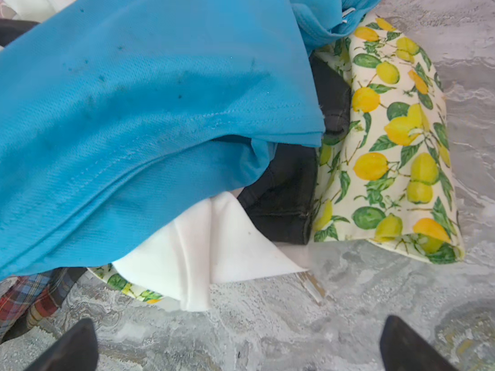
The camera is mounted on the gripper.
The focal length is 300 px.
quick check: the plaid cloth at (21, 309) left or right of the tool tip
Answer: Left.
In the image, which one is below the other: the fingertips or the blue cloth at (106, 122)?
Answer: The fingertips.
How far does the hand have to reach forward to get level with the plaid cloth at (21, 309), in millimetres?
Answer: 163 mm.
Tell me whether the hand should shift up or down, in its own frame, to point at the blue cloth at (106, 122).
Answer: Up.
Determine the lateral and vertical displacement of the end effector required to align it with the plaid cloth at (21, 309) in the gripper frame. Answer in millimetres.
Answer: Left by 225 mm and down by 190 mm.
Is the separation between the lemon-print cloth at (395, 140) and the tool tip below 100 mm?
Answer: No.
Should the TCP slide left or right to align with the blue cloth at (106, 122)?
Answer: Left.
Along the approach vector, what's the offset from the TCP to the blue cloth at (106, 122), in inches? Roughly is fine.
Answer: 3 in.
